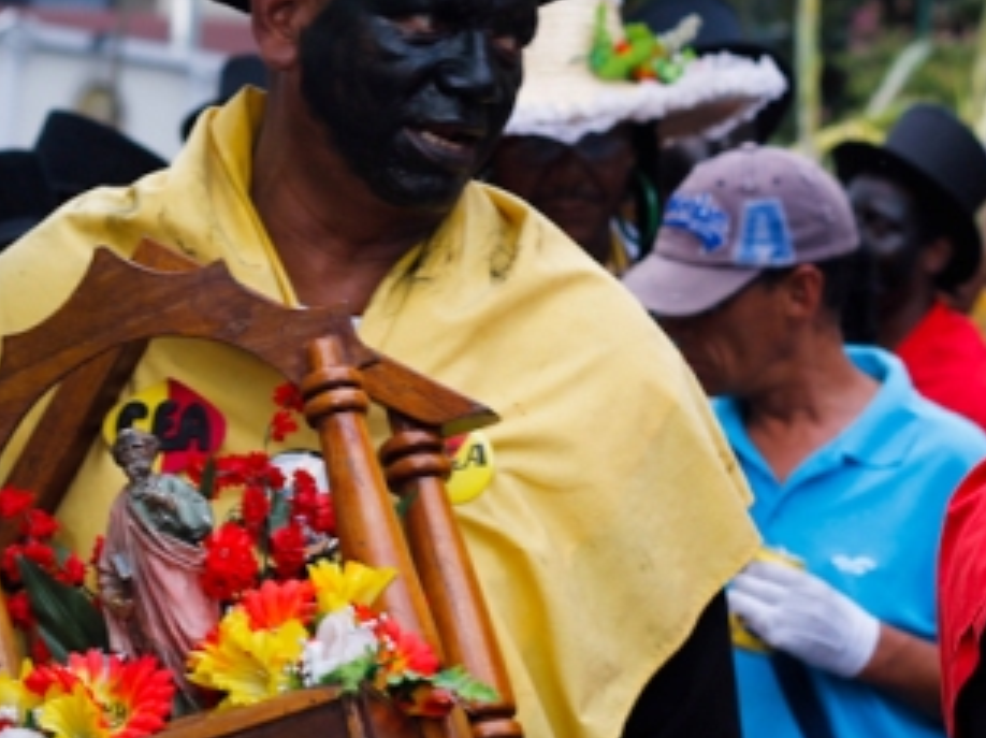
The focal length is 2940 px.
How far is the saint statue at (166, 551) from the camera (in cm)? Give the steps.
Edges: (157, 440), (176, 683)
Real size ≈ 30.8 cm
Size in the image = sqrt((176 - 157)^2 + (683 - 440)^2) = 244 px
Depth = focal length * real size / size in the image = 2940 * 30.8 / 244 = 371.1 cm
